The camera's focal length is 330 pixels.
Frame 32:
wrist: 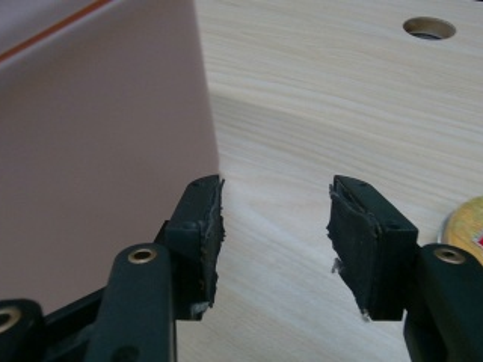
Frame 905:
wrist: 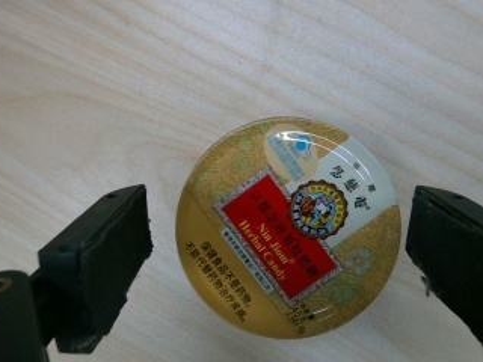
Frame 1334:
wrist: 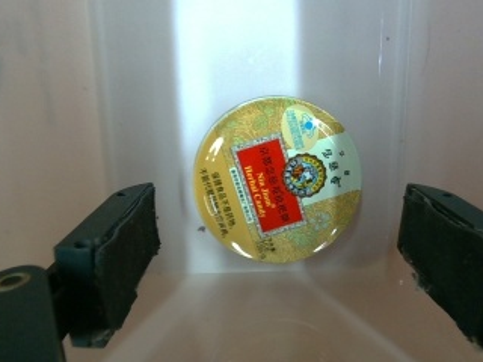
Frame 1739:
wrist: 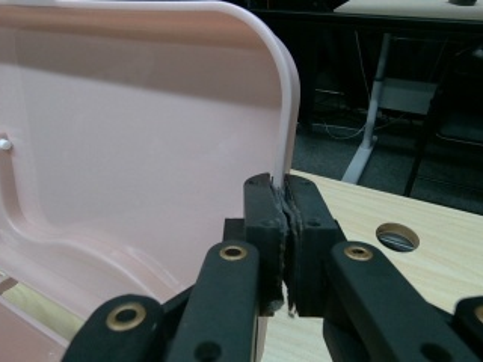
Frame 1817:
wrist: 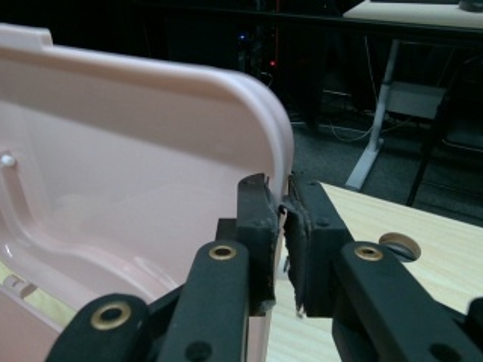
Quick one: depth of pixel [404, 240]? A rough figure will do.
42 cm.
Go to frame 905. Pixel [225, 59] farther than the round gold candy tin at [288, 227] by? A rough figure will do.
2 cm.
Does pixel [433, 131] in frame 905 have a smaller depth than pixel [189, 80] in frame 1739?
Yes.
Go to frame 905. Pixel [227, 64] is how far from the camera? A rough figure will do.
12 cm.
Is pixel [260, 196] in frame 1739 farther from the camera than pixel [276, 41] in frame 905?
No.
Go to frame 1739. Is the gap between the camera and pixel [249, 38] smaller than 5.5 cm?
No.
